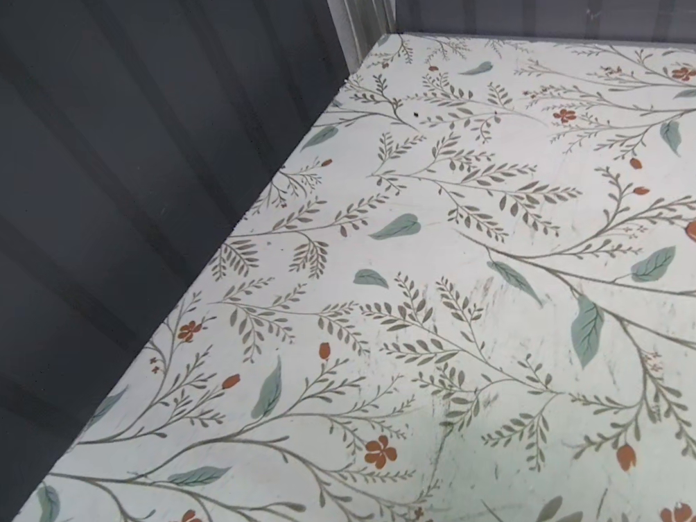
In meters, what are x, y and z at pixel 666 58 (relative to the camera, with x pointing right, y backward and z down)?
(0.236, -0.322, -0.142)

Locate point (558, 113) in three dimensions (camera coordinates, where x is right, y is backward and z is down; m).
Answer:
(0.149, -0.319, -0.098)

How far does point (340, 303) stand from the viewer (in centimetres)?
27.2

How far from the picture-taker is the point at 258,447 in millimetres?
230

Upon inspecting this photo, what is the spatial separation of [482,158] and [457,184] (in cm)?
2.7

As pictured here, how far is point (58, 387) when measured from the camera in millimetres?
299

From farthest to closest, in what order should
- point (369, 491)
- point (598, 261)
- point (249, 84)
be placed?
point (249, 84) → point (598, 261) → point (369, 491)

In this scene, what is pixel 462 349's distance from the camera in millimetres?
227

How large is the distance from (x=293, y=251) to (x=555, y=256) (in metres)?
0.160

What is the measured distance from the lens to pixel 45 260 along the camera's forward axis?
0.293 meters

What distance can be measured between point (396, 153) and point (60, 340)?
0.740ft

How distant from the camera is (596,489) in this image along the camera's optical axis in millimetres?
164

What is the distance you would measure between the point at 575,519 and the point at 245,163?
33.6 centimetres

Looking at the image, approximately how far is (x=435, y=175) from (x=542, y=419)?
6.86 inches

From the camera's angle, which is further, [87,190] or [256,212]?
[256,212]

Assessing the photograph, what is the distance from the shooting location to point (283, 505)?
20.8 cm

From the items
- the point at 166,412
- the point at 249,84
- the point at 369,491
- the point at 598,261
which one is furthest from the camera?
the point at 249,84

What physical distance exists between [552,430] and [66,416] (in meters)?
0.272

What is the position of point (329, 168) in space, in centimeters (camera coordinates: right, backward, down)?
(-0.9, -35.3, -5.9)

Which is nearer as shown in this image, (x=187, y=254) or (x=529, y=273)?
(x=529, y=273)

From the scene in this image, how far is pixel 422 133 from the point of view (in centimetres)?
34.9

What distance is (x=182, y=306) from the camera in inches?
12.14

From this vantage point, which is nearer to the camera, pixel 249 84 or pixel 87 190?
pixel 87 190
